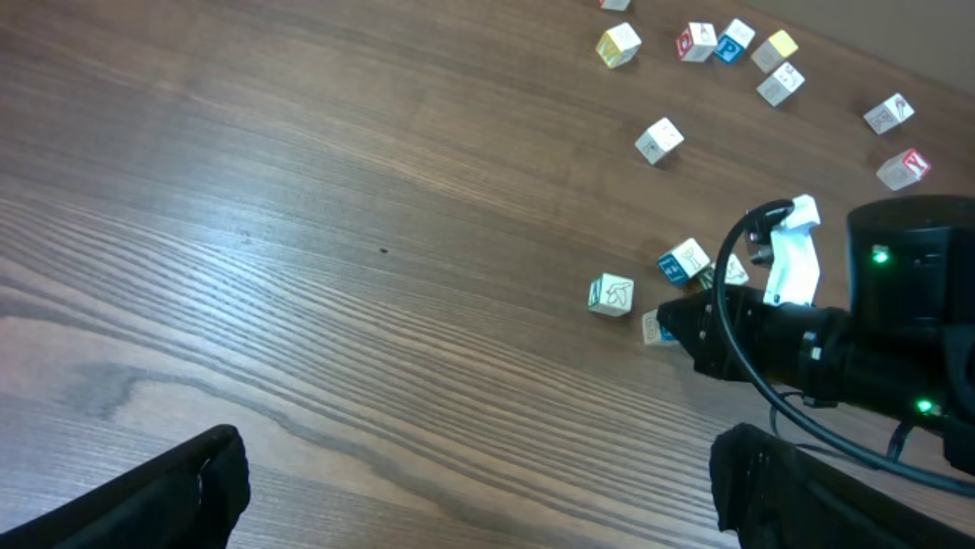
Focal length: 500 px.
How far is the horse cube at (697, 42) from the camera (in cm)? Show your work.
Physical size ≈ 4.2 cm
Edge pixels: (677, 42), (716, 42)
Size in the image = 716 - 677 = 39 px
Depth = focal length · physical size / size in the image = 500 · 4.2 / 39 = 53.8 cm
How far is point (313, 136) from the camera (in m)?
0.46
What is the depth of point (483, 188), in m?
0.48
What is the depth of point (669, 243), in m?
0.50
